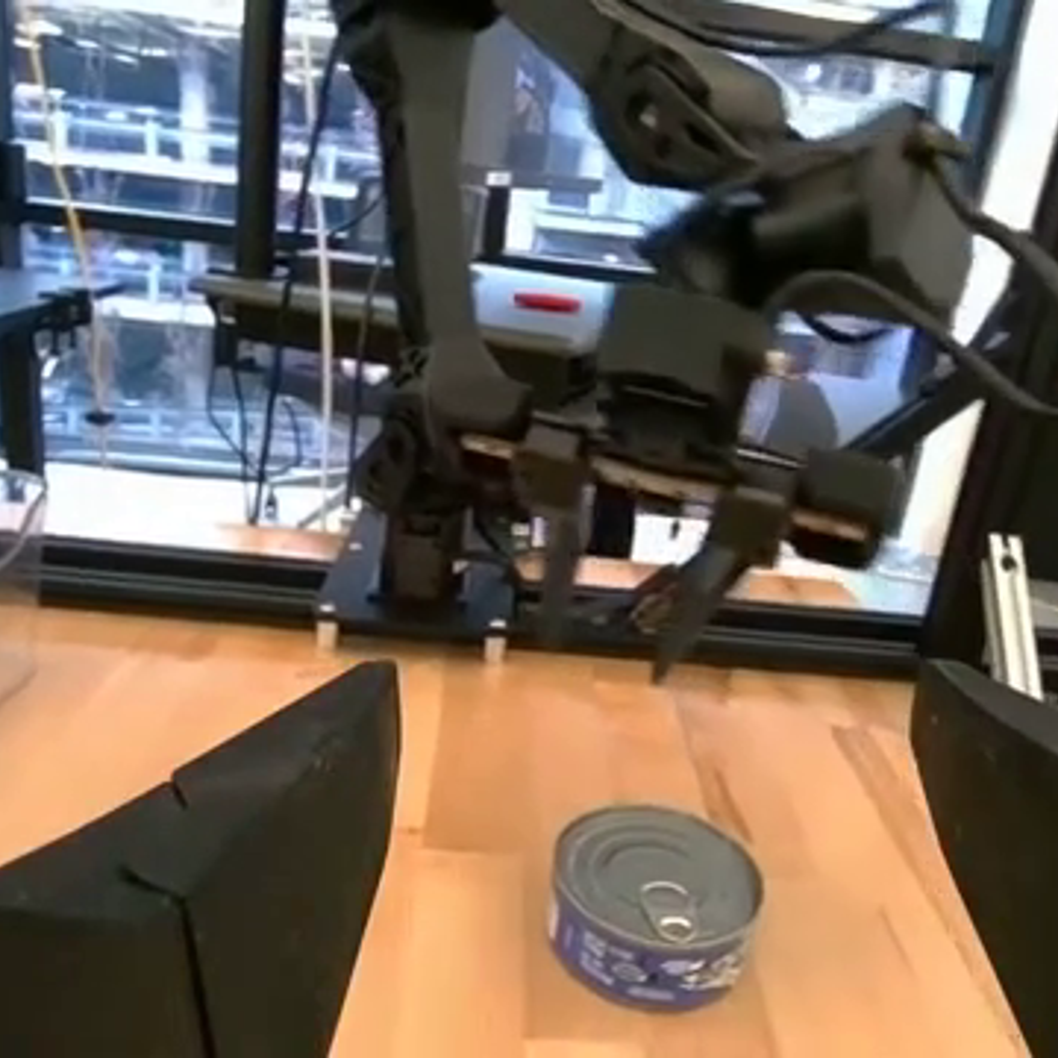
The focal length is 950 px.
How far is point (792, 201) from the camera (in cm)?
39.7
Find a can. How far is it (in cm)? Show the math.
Pixel: (656, 886)
Edges: (553, 883), (750, 932)
Size in the image = √((750 - 553)² + (932 - 883)²) = 203 px
True size ≈ 8.0 cm
Distance = focal length × true size / size in the image = 950 × 8.0 / 203 = 37.4 cm
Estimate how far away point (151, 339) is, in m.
2.970
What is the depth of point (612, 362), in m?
0.371
